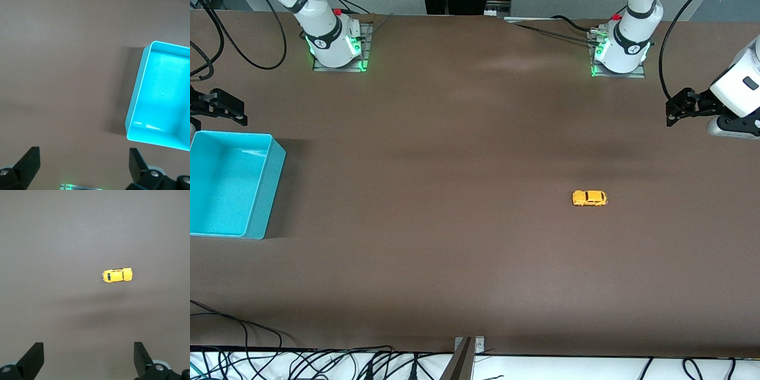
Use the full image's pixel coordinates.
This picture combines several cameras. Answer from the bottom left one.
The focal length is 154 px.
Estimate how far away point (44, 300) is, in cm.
59.2
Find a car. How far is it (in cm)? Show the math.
Position in the image: (117, 275)
Opposite edges: (102, 276), (132, 274)
Apparent size = √((132 − 102)² + (276 − 274)²) = 30 px
Physical size ≈ 10.9 cm
Depth = focal length × physical size / apparent size = 154 × 10.9 / 30 = 56.0 cm
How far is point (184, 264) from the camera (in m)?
0.567
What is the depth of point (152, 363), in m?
0.115
